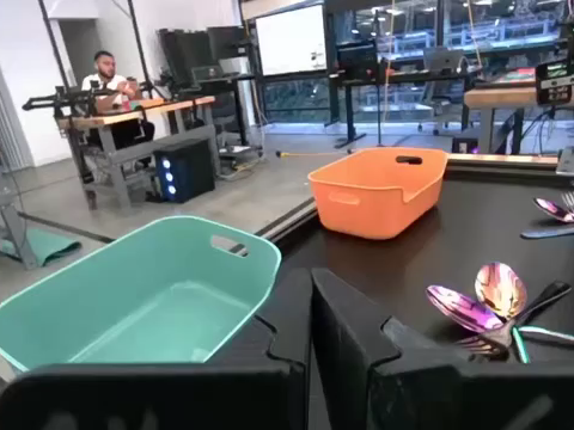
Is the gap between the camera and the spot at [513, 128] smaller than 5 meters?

Yes

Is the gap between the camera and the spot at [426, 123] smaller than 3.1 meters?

No

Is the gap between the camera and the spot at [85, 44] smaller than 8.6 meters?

Yes

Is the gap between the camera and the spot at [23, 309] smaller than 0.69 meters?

Yes

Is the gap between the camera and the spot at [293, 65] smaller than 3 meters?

No

